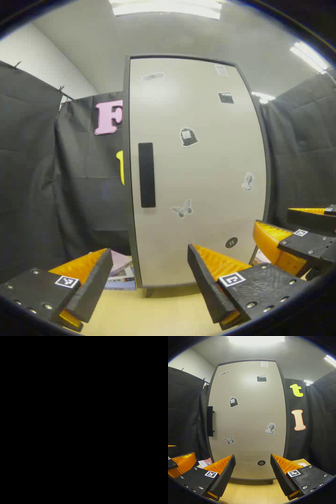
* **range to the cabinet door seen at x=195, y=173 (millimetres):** 360
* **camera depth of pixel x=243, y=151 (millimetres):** 383
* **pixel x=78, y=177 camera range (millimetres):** 940
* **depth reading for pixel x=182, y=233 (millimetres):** 351
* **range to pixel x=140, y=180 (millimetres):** 343
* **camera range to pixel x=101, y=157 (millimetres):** 1004
